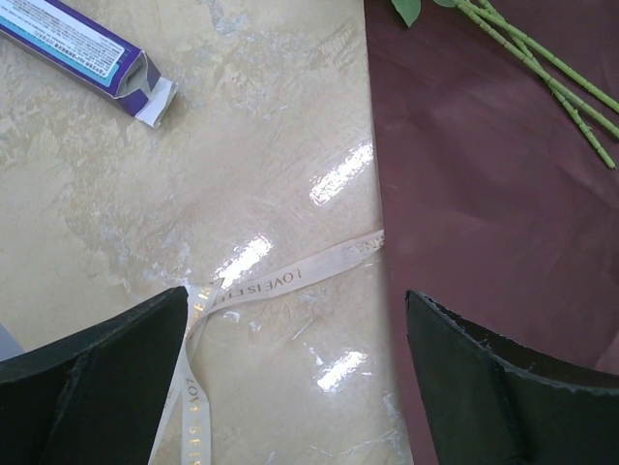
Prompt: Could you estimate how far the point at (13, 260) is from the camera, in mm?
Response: Approximately 347 mm.

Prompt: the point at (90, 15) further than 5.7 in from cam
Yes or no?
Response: Yes.

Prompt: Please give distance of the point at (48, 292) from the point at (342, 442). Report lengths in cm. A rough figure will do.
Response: I get 30 cm.

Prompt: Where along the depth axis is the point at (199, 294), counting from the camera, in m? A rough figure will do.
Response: Close to 0.34 m.

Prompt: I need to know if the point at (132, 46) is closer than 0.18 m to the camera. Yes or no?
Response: No.

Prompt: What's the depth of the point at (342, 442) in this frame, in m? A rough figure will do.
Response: Looks like 0.33 m.

